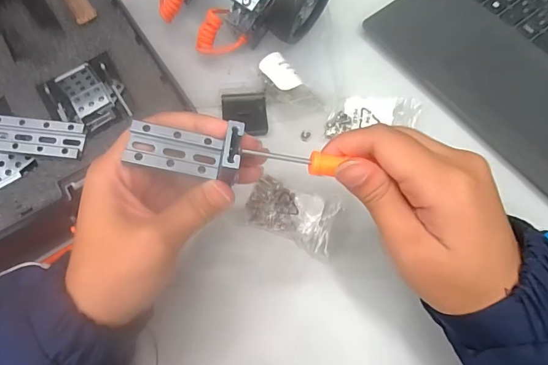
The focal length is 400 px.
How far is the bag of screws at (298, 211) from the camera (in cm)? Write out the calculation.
Edge pixels: (247, 198), (331, 231)
True size: about 6.7 cm
Apparent size = sqrt((331 - 247)^2 + (231 - 198)^2) = 90 px
Distance = focal length * true size / apparent size = 400 * 6.7 / 90 = 29.8 cm
